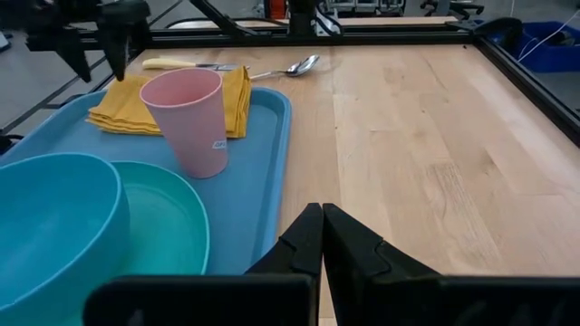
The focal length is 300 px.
Which of these two is further from the camera: the cup, the yellow cloth napkin at column 121, row 116? Answer: The yellow cloth napkin
Can you estimate how wide the cup actually is, in meters? Round it. Answer: Approximately 0.06 m
Along whichever side is longest, how long is the cup, in meters? Round it. Answer: Approximately 0.12 m
Find the depth of the spoon. (in meters) Round it. Answer: Approximately 0.54 m
